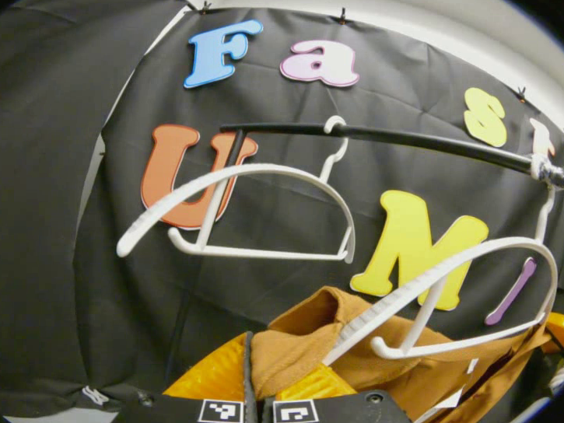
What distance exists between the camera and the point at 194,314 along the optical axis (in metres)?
0.561

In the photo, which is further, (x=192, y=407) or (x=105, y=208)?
(x=105, y=208)

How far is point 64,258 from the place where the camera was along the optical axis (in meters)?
0.498

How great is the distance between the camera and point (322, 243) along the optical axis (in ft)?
1.818

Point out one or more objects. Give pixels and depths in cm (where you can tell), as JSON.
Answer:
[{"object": "white hanger", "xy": [465, 282]}, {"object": "black rail", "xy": [434, 147], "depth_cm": 19.9}, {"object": "brown garment", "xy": [387, 367], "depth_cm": 13.4}]

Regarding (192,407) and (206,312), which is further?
(206,312)

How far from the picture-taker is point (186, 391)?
66 mm

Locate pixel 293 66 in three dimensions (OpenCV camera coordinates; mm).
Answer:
(43, -469, 596)

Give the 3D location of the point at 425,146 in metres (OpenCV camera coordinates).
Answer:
(0.140, -0.073, 0.205)

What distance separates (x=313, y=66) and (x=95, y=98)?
63.1 centimetres

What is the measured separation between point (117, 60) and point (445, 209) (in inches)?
40.61

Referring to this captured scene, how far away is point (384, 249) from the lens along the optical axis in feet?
1.705

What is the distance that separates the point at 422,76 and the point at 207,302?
3.139 ft

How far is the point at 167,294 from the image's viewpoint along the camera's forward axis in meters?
0.585

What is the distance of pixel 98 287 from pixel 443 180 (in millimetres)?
1047

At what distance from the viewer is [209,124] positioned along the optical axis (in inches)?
23.62

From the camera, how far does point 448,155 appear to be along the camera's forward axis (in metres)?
0.535

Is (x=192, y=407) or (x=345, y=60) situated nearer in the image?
(x=192, y=407)
